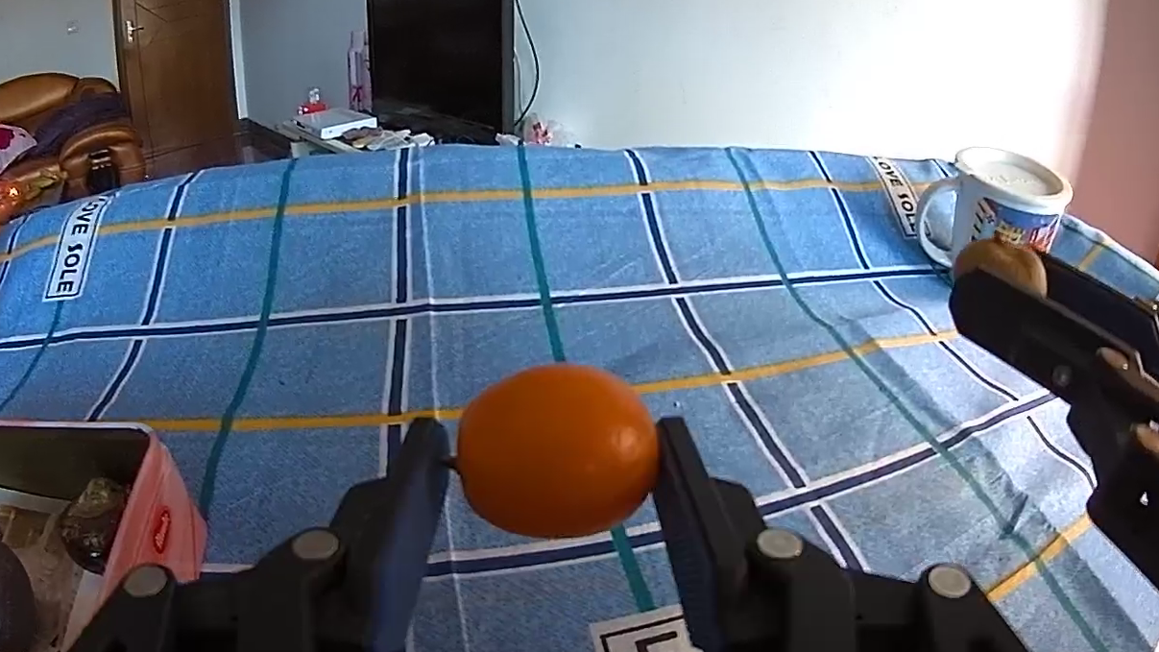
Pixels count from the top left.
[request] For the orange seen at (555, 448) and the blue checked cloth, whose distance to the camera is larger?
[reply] blue checked cloth
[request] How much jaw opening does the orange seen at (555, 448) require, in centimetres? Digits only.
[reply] 3.7
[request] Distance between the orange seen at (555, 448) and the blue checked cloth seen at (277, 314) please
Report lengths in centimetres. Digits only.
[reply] 24.6
